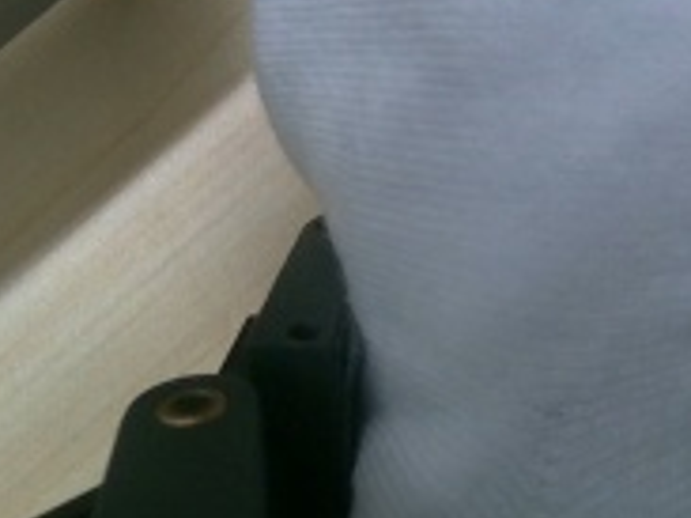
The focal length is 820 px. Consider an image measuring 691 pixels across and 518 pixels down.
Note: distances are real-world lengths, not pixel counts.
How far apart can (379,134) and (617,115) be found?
0.02m

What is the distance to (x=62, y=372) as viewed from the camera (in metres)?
0.15

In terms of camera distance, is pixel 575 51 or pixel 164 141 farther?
pixel 164 141

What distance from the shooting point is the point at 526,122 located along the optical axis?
66 millimetres

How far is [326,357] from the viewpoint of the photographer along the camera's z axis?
77 mm

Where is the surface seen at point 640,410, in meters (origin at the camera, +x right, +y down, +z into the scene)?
(0.026, 0.013, 0.069)

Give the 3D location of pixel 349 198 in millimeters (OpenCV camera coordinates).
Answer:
(1, -6, 77)

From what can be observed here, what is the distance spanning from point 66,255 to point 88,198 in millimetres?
11

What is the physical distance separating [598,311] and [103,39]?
0.11 meters

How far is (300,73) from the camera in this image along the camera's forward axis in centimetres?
7.7

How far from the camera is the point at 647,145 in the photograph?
2.55 inches

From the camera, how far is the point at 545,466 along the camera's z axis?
0.07 m

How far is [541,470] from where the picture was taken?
70 millimetres

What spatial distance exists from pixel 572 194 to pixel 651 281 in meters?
0.01

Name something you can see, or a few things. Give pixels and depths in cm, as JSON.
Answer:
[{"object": "white sock", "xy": [560, 138], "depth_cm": 6.6}]

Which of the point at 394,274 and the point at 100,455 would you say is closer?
the point at 394,274

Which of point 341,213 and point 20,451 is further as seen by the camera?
point 20,451

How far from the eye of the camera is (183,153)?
0.15 meters
